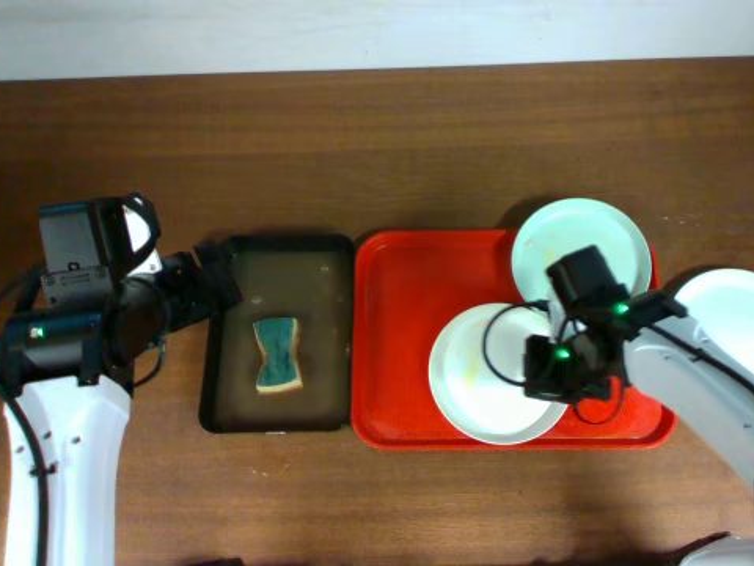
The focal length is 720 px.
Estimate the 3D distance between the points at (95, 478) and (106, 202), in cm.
21.1
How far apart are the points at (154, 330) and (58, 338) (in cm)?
12.4
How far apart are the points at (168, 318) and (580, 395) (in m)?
0.433
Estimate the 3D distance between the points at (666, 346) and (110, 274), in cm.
43.1
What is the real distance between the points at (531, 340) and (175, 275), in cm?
37.7
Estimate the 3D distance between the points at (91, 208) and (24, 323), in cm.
9.8
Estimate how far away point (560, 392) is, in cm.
77.7
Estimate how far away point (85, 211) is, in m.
0.516
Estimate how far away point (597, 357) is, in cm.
63.2
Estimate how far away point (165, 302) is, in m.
0.617
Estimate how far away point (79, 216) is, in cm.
51.7
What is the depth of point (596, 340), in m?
0.633
